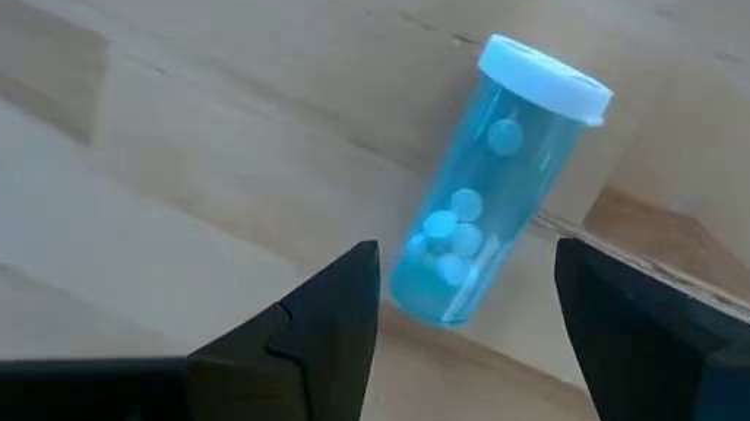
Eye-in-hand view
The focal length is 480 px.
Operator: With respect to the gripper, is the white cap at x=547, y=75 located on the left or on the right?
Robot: Right, I think.
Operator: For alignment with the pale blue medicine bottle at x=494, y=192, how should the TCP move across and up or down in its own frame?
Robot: That's 0.3 cm right and 1.7 cm up.
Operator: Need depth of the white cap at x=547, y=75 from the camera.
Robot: I'd estimate 8.7 cm.
